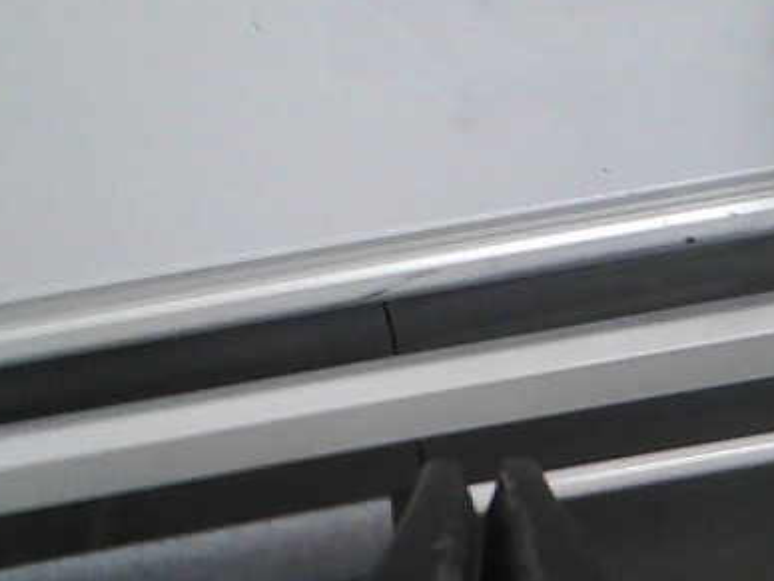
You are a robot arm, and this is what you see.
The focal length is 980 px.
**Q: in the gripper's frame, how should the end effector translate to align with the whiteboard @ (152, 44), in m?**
0.077 to the left and 0.035 up

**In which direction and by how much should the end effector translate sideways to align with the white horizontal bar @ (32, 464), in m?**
0.133 to the left

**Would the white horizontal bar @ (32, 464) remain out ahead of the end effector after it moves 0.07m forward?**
Yes

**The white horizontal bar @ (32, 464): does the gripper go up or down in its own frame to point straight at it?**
down

